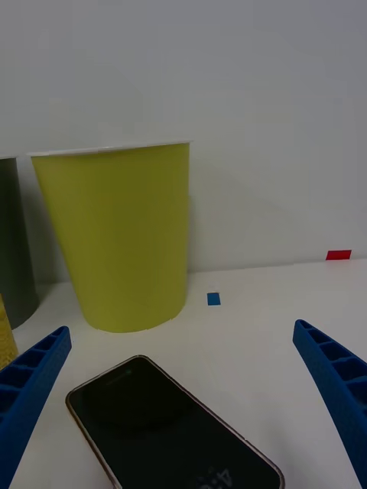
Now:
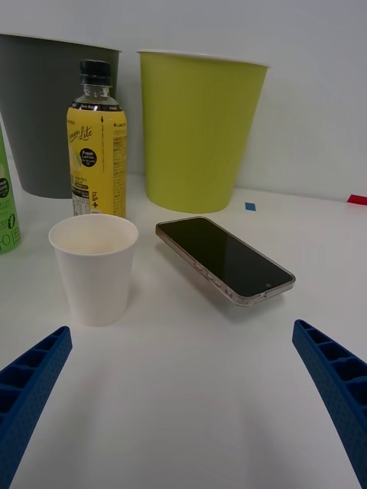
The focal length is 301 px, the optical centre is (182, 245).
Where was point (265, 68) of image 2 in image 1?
[187, 144]
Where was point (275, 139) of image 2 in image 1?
[225, 210]
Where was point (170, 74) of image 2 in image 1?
[65, 179]
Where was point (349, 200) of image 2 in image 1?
[327, 258]
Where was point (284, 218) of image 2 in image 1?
[257, 308]
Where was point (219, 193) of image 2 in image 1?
[169, 297]
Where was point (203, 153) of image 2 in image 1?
[134, 260]
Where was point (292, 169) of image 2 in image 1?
[253, 238]
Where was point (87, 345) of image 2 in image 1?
out of view
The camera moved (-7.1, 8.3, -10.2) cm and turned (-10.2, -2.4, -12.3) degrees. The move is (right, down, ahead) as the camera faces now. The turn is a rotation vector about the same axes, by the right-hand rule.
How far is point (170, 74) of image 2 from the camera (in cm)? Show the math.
In image 1: (65, 179)
Lens distortion: small
With the camera's turn undone = (65, 179) rotated by (10.2, 2.4, 12.3) degrees = (96, 98)
Parallax in x = 96 − 170 = -74 px
Pixels from centre = 96 − 182 = -86 px
Depth = (focal length × move right − pixels from centre × move ahead) / parallax = (301 × (-7.1) − (-86) × (-10.2)) / (-74) = (-2137.1 − 877.2) / (-74) = -3014.3 / (-74) = 40.7 cm
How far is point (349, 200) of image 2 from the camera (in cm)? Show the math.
In image 1: (327, 258)
Lens distortion: small
With the camera's turn undone = (327, 258) rotated by (10.2, 2.4, 12.3) degrees = (342, 237)
Parallax in y = 237 − 200 = 37 px
Pixels from centre = 237 − 245 = -8 px
Depth = (focal length × move down − pixels from centre × move ahead) / parallax = (301 × 8.3 − (-8) × (-10.2)) / 37 = (2498.3 − 81.6) / 37 = 2416.7 / 37 = 65.3 cm
